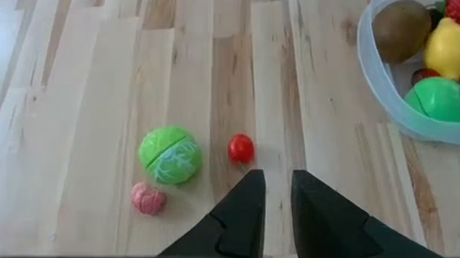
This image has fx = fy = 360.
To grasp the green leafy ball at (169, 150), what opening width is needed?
Around 4.5 cm, I'd say.

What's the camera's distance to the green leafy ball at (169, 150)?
28.0 cm.

